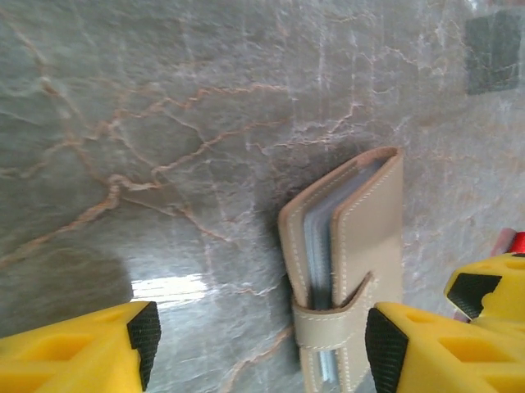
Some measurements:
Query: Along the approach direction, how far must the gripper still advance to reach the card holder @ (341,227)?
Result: 2.9 centimeters from the fingertips.
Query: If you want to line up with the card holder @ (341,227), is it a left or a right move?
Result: Confirmed: right.
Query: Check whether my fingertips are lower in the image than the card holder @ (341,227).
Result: Yes.
